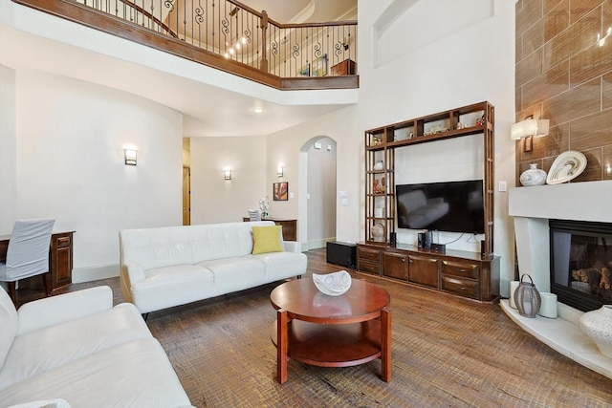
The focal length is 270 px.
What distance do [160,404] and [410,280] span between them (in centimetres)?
336

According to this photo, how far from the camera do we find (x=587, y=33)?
7.84 ft

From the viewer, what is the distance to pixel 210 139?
736 centimetres

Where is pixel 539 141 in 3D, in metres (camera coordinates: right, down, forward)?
(2.51, -0.67, 2.93)

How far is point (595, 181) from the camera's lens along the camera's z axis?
227 cm

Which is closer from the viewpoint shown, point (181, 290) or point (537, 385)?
point (537, 385)

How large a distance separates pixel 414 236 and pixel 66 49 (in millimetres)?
5076

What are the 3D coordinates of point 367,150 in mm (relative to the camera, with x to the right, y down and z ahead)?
(1043, -906, 4613)

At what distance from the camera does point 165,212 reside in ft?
16.5

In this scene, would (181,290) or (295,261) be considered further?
(295,261)

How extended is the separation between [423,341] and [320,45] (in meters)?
6.74

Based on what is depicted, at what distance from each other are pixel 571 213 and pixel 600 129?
0.78 metres

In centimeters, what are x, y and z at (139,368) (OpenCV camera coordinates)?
(-73, 72, 120)

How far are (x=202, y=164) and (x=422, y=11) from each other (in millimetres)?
5896

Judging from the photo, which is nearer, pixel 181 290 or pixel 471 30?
pixel 181 290

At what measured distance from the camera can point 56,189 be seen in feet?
12.7

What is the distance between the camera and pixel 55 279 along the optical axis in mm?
3555

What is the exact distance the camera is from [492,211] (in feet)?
11.2

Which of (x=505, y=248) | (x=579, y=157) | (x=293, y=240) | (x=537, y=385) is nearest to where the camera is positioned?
(x=537, y=385)

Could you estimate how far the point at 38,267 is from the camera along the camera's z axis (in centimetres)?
312

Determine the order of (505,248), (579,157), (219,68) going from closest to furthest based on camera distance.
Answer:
(579,157)
(505,248)
(219,68)

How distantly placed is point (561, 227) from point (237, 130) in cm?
610

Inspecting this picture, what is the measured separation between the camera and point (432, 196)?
152 inches
